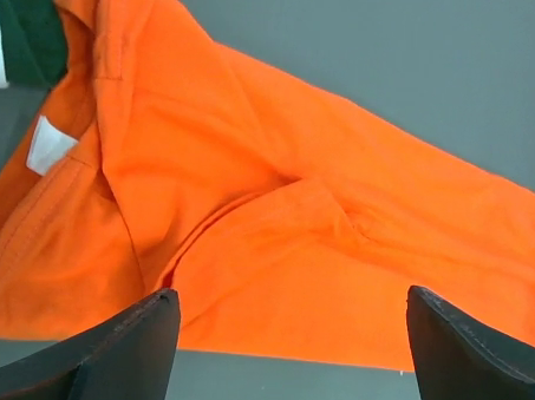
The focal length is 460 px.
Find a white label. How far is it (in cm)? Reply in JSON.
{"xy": [51, 145], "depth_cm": 23.4}
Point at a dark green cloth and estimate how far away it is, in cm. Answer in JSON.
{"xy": [33, 26], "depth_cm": 22.7}
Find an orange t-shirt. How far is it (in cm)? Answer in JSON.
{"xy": [295, 203], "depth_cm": 30.2}
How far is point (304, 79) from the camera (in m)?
0.339
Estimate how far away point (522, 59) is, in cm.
50.8
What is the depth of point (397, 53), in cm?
39.7
